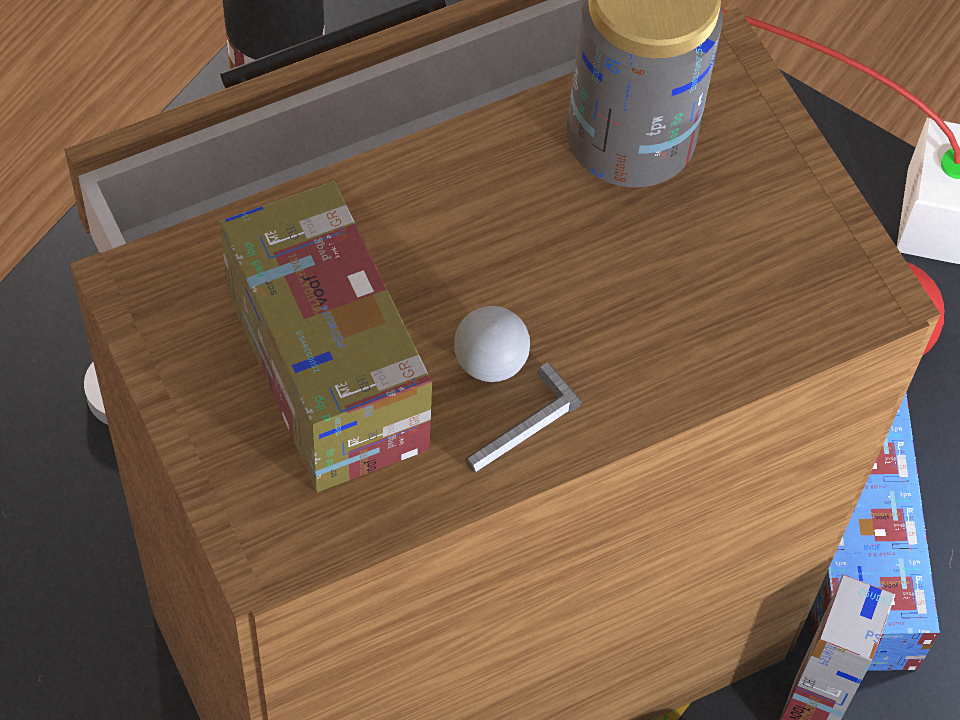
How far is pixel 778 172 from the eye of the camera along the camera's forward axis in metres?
1.273

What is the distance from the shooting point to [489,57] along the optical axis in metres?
1.373

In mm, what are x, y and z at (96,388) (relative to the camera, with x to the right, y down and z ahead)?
(-293, 22, 1739)

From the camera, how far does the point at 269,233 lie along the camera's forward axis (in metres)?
1.151

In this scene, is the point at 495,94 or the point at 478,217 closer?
the point at 478,217

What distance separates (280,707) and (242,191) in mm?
313

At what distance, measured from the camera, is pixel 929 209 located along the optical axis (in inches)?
70.17

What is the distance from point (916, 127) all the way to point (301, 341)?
5.730ft

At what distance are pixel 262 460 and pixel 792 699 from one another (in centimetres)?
54.4

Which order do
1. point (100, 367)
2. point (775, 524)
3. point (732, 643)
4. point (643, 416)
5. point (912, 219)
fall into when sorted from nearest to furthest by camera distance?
point (643, 416), point (100, 367), point (775, 524), point (732, 643), point (912, 219)

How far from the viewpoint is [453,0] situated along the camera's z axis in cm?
194.9

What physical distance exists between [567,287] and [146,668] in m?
0.575

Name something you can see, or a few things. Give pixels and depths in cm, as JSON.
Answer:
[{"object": "box", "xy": [327, 335], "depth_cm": 112.5}]

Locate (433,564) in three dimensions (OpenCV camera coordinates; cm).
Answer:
(-2.4, 10.7, 118.8)

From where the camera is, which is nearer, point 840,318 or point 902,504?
point 840,318

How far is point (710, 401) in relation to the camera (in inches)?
47.36

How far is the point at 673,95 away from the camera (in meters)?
1.183

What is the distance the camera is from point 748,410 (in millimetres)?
1211
